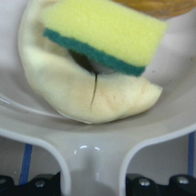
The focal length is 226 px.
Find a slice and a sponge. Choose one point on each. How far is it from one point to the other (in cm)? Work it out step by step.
Slice: at (91, 93), depth ≈ 14.8 cm
Sponge: at (106, 34), depth ≈ 12.9 cm
Offset in the image plane ≈ 3.2 cm
Depth offset = 14.8 - 12.9 = 1.9 cm
Total distance = √(offset in the image plane² + depth offset²) = √(3.2² + 1.9²) = 3.7 cm
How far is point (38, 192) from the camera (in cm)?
10.1
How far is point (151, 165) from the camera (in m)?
0.31
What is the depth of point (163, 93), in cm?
17.0
